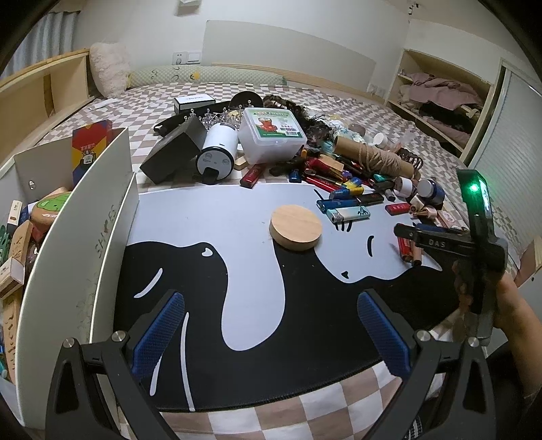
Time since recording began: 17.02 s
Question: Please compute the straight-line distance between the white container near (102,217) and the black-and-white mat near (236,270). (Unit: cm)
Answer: Roughly 15.1 cm.

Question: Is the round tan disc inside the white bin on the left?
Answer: No, it isn't.

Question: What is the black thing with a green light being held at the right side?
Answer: A handheld gripper device

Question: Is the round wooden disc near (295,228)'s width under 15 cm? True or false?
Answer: True.

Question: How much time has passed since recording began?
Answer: 17.02 s have passed since recording began.

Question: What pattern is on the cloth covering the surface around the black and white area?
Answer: A checkered pattern

